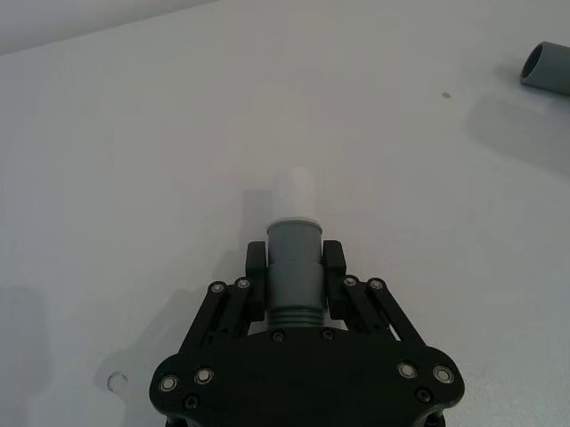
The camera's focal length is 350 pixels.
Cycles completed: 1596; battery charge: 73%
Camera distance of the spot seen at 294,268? It's about 5.9 inches away.
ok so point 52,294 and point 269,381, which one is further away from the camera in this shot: I think point 52,294.
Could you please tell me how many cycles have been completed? 1596 cycles
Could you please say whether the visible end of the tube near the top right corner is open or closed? The visible end of the tube is open.
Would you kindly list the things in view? A gripper, a grey cylindrical object, a grey tube and a pale surface.
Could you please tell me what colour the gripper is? The gripper is black.
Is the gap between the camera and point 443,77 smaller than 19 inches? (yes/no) yes
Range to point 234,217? About 7.7 inches from the camera.
